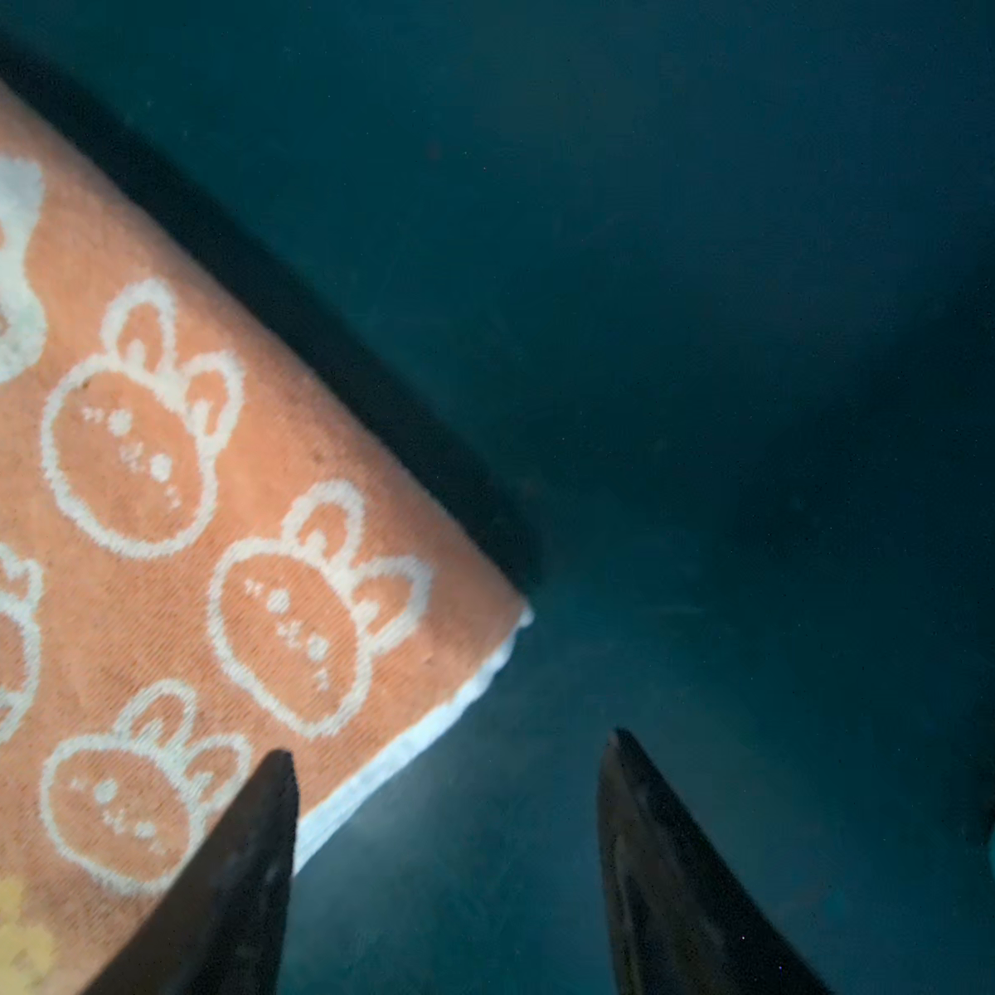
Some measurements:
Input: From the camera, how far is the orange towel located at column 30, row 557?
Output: approximately 14.3 cm
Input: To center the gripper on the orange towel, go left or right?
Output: left
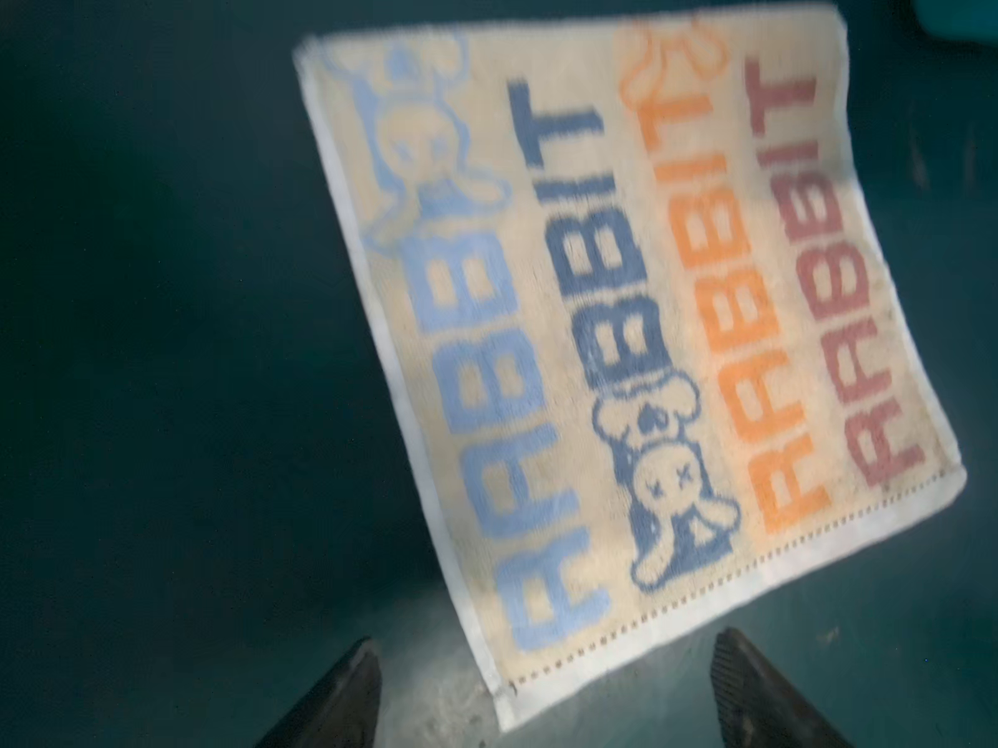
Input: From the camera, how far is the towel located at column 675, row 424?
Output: approximately 18.6 cm
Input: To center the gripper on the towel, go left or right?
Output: right
